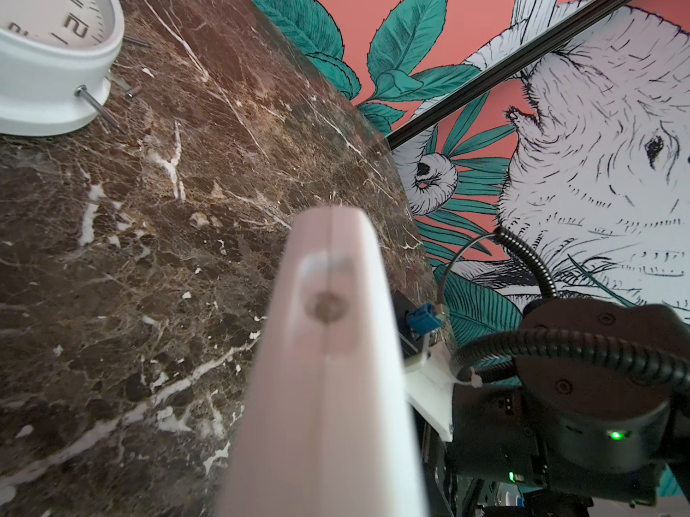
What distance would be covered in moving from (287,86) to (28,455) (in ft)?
1.476

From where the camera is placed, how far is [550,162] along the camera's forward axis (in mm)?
710

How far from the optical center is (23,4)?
5.43 inches

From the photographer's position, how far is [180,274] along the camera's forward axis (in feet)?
0.682

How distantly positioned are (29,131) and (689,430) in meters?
0.333

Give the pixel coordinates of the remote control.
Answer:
(324, 388)

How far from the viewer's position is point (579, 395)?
139 millimetres

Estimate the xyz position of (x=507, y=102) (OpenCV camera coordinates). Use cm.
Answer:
(40.4, -36.5, 77.4)

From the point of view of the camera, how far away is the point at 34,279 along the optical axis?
0.473ft

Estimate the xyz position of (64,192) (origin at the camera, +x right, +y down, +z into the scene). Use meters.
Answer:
(-0.155, -0.034, 0.166)

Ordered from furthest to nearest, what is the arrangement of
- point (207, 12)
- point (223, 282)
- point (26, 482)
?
point (207, 12), point (223, 282), point (26, 482)

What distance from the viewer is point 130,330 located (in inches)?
6.74

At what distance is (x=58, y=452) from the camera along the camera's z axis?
0.133 meters

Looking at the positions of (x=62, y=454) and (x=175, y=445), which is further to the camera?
(x=175, y=445)

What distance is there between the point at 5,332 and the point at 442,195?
0.836 meters

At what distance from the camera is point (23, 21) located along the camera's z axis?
13.6 centimetres

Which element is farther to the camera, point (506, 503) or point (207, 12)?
point (207, 12)

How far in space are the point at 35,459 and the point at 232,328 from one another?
115 mm
